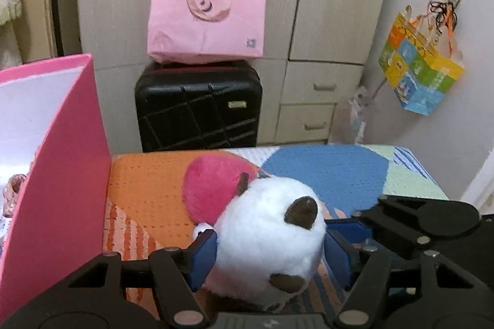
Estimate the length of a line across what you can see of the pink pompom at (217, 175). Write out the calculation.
True size ≈ 5.9 cm
Endpoints: (186, 209), (237, 155)
Apparent size = √((237 − 186)² + (209 − 155)²) = 74 px
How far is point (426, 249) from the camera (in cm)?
13.3
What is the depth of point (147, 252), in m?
0.19
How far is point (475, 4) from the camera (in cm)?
50.2
